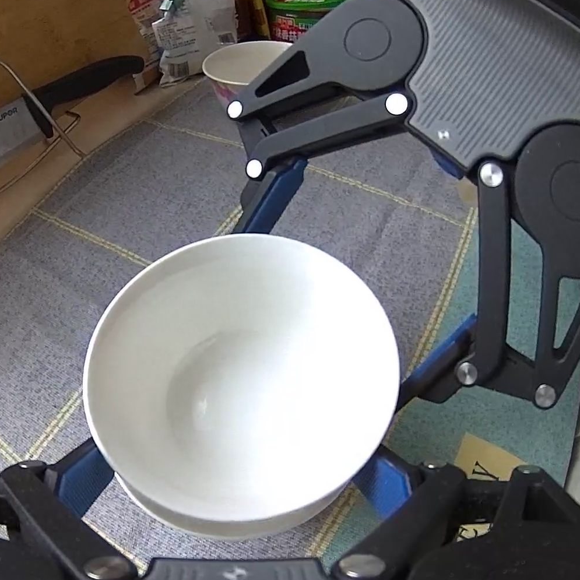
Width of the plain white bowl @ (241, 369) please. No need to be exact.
10 centimeters
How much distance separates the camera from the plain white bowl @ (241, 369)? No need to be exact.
17 centimeters
